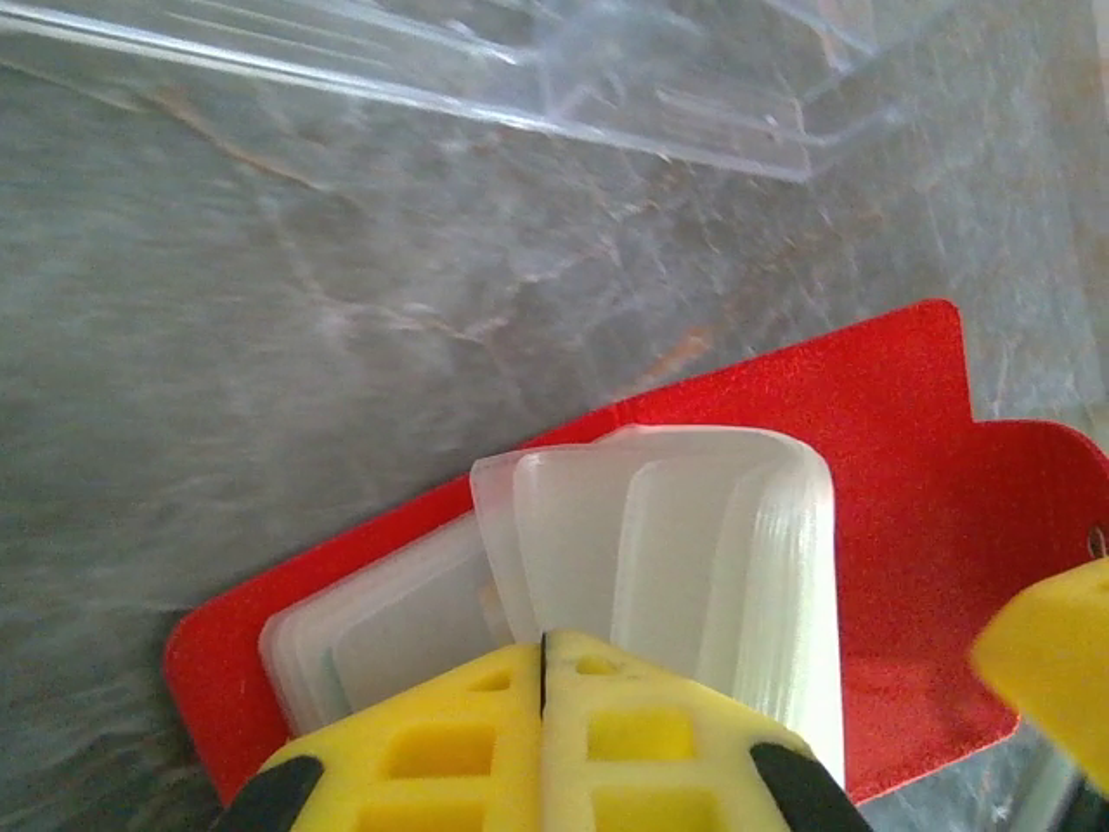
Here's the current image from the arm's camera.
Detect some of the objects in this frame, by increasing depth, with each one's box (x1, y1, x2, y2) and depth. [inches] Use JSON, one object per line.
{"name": "clear plastic container", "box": [258, 515, 511, 735], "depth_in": 3.8}
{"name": "clear plastic container", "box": [471, 425, 844, 783], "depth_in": 4.5}
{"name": "red felt tray", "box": [165, 302, 1109, 801], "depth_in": 5.6}
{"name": "clear plastic container", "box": [0, 0, 950, 180], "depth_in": 7.0}

